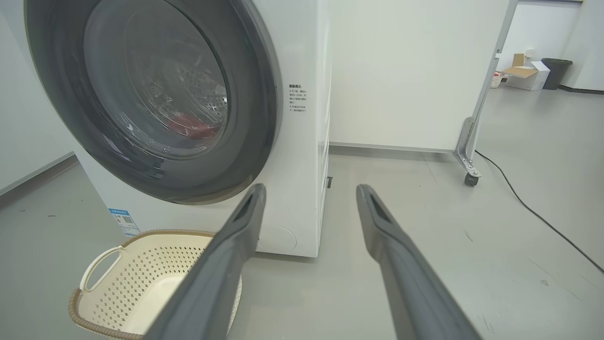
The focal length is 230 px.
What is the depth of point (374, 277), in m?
0.558
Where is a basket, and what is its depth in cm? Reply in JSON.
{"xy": [116, 307], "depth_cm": 44.6}
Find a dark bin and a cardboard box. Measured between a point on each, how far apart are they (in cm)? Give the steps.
Dark bin: at (554, 79), depth ~ 197.2 cm
Cardboard box: at (527, 78), depth ~ 197.6 cm
Offset in the image plane ~ 28.0 cm
Depth offset = 197.6 - 197.2 = 0.4 cm
Total distance = sqrt(offset in the image plane**2 + depth offset**2) = sqrt(28.0**2 + 0.4**2) = 28.0 cm
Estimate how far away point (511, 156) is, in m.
1.030
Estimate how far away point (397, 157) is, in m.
1.053
